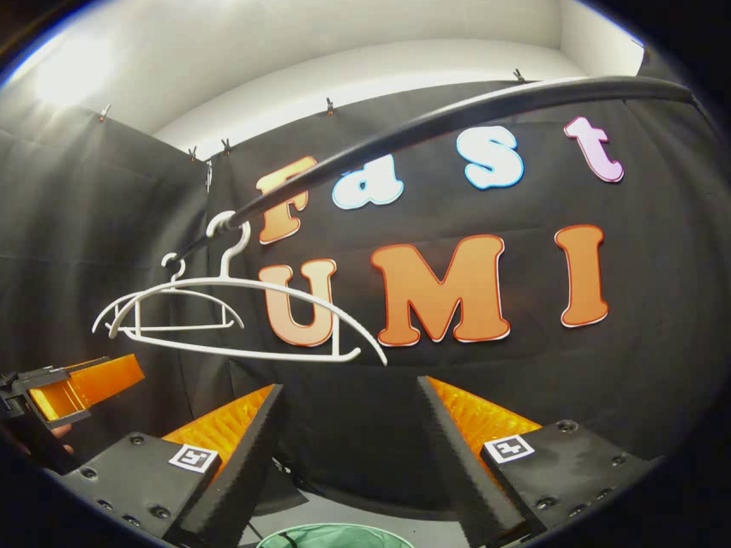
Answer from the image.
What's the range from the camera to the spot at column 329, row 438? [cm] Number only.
79.5
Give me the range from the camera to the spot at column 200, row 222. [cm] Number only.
96.5
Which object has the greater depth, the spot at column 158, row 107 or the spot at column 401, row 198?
spot at column 158, row 107
